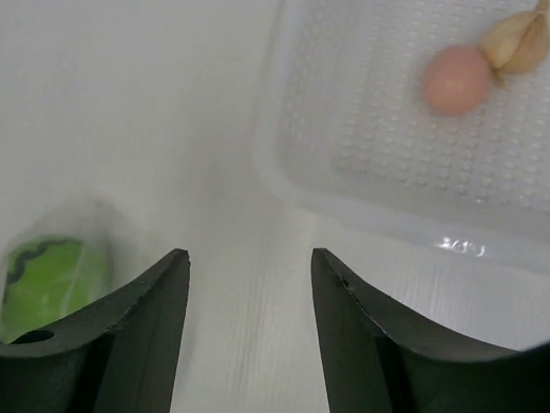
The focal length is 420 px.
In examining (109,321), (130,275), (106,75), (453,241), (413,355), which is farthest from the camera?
(106,75)

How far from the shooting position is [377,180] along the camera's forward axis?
340 millimetres

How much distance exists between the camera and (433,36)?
0.34 meters

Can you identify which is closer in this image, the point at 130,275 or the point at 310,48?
the point at 310,48

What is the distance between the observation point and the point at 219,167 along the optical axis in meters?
0.36

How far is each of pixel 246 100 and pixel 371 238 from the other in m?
0.16

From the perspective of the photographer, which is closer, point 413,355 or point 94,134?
point 413,355

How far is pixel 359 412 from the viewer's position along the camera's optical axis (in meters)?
0.08

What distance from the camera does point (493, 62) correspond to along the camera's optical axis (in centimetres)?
30.1

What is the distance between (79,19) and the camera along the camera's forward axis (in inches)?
15.82

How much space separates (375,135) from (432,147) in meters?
0.05

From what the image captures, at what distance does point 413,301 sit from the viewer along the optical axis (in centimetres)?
32.7

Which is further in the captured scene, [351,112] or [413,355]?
[351,112]

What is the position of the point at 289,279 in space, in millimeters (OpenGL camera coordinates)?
(12, -60, -343)

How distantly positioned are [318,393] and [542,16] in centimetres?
32.4

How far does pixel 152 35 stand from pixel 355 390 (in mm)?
386

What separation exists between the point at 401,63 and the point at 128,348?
1.099 feet

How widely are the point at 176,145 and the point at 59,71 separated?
15.0 cm

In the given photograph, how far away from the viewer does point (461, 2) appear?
1.131 feet

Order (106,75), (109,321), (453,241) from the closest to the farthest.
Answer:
(109,321), (453,241), (106,75)

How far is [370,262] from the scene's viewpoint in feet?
1.10

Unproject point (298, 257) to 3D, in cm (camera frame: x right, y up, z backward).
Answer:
(1.9, -4.2, -34.4)

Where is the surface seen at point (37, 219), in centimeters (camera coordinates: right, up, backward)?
(-22.6, -1.2, -38.3)
